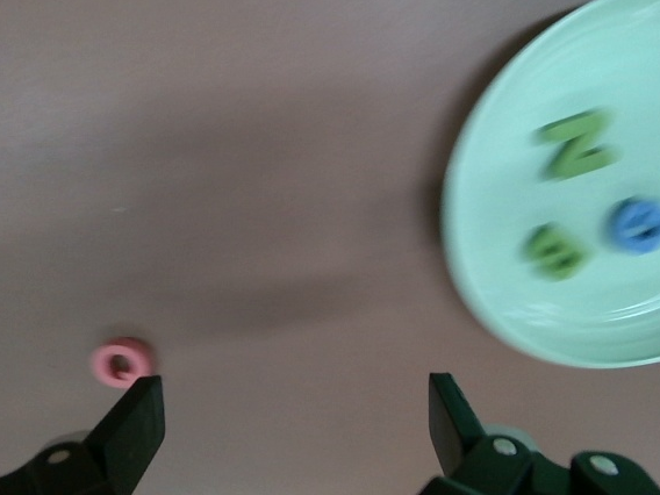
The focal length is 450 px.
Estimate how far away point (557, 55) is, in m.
0.22
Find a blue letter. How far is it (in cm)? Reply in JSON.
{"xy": [643, 224], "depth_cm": 24.5}
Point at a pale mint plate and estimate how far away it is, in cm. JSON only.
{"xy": [648, 77], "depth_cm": 22.4}
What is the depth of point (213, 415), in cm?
29.5
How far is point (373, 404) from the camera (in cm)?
29.2
